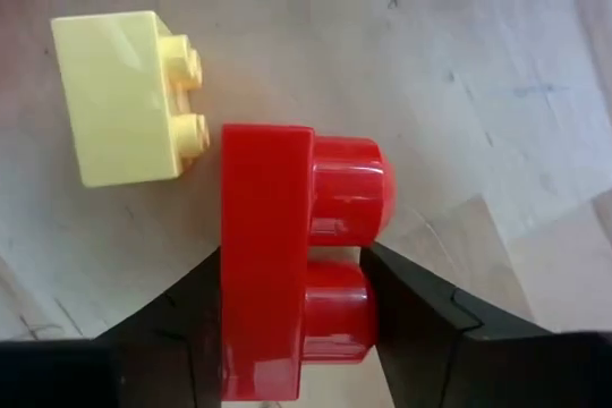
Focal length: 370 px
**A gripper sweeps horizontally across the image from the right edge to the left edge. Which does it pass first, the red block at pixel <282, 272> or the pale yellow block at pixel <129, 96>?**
the red block

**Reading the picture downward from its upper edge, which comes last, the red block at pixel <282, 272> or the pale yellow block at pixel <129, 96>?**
the red block

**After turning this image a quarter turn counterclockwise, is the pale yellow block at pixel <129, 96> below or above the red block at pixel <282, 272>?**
below

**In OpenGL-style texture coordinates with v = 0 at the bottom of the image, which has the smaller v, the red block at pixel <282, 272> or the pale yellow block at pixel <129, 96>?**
the red block

